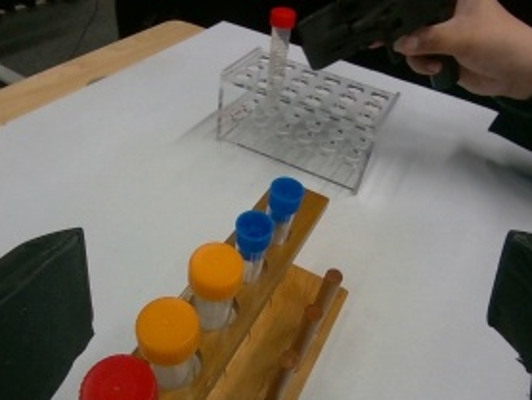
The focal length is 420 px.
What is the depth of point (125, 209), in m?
0.348
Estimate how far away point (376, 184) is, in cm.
40.8
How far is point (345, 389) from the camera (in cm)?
25.8
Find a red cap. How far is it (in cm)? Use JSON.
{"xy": [119, 385], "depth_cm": 11.6}
